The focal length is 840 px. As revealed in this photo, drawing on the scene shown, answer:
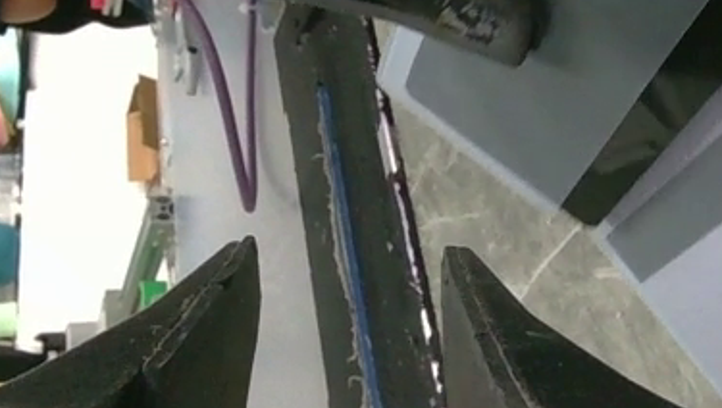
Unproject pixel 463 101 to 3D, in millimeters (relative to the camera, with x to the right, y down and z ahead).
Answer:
(22, -23, 181)

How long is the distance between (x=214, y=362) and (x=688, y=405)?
0.521 ft

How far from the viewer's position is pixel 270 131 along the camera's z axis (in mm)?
582

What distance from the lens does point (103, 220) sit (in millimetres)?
2907

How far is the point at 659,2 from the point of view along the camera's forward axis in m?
0.138

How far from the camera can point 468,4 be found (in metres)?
0.152

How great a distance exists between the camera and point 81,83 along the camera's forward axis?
314.7 centimetres

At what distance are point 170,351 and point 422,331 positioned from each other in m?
0.278

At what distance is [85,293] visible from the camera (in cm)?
276.6

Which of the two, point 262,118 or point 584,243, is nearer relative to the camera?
point 584,243

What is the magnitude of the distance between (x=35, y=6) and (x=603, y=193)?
1.631 meters

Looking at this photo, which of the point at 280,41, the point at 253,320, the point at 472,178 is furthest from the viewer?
the point at 280,41

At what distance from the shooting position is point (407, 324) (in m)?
0.378

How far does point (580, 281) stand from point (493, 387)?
191 millimetres

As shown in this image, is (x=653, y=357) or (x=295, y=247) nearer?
(x=653, y=357)

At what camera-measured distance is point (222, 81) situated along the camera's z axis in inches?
25.74

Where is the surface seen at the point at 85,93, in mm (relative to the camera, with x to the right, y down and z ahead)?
(-1030, -417, 3129)

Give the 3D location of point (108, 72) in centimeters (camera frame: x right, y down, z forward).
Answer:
(-96.3, -50.7, 318.9)

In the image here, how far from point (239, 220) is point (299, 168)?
0.152 meters

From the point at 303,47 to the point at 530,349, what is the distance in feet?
1.458

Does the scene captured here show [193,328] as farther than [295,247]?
No

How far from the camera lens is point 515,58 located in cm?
15.5

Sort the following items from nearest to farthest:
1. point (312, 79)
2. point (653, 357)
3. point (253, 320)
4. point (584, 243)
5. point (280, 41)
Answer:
point (253, 320) → point (653, 357) → point (584, 243) → point (312, 79) → point (280, 41)
